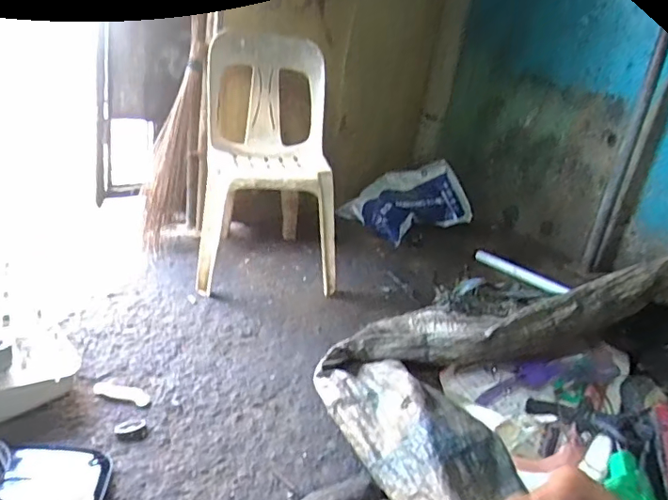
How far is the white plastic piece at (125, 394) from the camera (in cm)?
125.4
